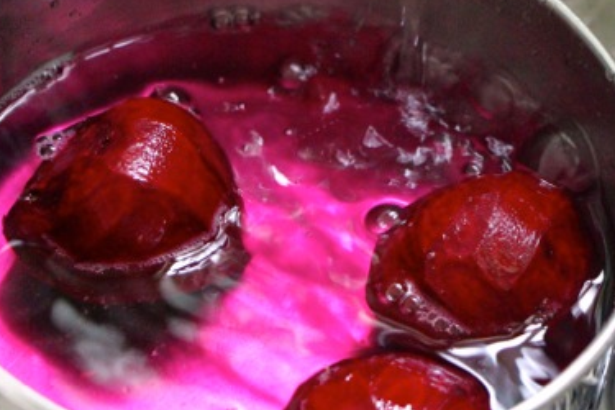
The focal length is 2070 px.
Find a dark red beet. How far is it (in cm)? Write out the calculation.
Position in the image: (130, 207)
Edge pixels: (9, 241), (233, 179)
Span in pixels = √((233 − 9)² + (241 − 179)²) = 232 px
Real span ≈ 6.0 cm
Distance = focal length × real span / span in pixels = 2070 × 6.0 / 232 = 53.5 cm
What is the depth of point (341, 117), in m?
0.59
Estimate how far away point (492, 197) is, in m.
0.52
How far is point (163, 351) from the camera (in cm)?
52.7
